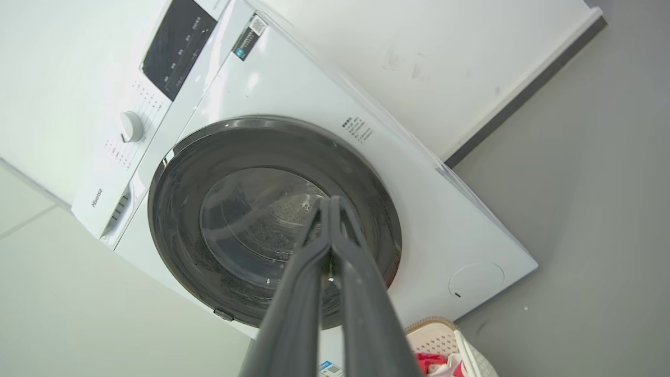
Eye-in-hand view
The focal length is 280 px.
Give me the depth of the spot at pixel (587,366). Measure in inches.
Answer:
16.8 in
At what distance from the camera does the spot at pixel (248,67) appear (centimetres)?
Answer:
42.4 cm
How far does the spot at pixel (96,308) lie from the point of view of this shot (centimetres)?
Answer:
105.1 cm
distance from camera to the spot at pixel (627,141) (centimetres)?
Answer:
60.6 cm
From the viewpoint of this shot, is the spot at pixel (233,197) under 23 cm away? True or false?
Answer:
false
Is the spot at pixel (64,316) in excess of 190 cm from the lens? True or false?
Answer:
false
